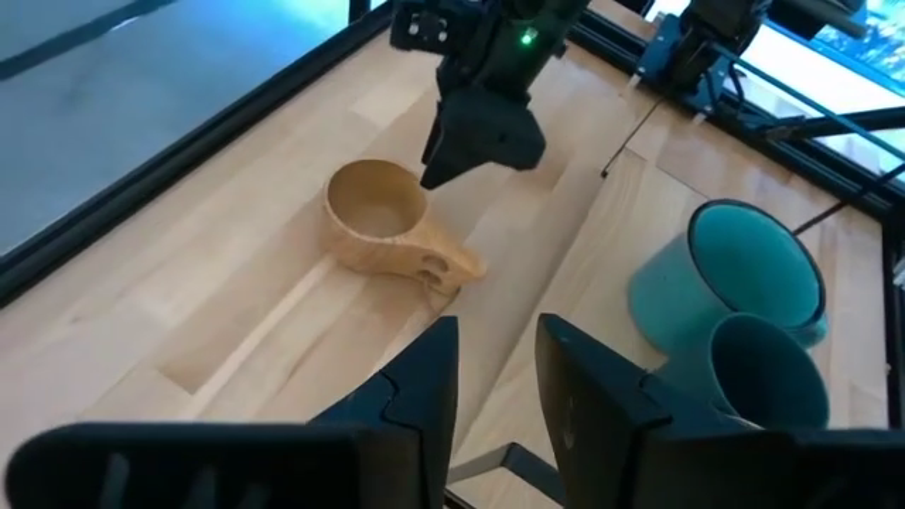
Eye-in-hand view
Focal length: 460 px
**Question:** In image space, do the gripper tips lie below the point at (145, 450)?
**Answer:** No.

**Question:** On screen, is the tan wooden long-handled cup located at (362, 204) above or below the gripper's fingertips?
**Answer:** In the 2D image, the tan wooden long-handled cup located at (362, 204) is above the gripper's fingertips.

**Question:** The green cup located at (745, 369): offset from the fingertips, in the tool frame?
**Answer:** Shift 0.186 m right, 0.121 m down and 0.169 m forward.

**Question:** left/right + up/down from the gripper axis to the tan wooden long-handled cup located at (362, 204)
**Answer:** Shift 0.098 m left and 0.041 m down.

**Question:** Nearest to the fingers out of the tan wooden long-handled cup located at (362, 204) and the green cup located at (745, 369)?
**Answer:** The closer one is the green cup.

